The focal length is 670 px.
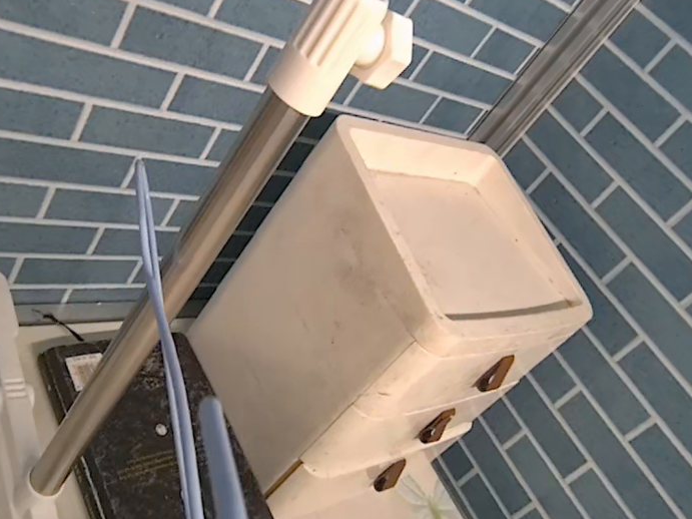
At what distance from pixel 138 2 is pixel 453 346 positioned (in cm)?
31.5

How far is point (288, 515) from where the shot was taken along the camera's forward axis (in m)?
0.619

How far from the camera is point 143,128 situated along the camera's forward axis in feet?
1.718

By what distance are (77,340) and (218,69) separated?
26.4 cm

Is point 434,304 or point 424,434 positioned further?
point 424,434

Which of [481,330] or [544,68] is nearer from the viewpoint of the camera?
[481,330]

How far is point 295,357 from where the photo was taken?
0.568 m

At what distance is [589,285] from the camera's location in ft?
2.468

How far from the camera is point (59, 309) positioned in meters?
0.623

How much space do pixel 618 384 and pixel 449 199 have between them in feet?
0.844

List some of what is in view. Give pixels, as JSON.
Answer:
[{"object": "thin blue hanger", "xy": [227, 508]}]

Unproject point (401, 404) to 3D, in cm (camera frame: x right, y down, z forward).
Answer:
(3.9, 10.7, 54.4)

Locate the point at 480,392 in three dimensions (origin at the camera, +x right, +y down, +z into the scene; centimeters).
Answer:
(11.9, 11.5, 65.3)

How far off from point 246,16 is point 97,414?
290 mm

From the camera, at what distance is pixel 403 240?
0.504 meters

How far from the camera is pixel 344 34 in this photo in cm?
25.9

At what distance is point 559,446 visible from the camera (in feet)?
2.559
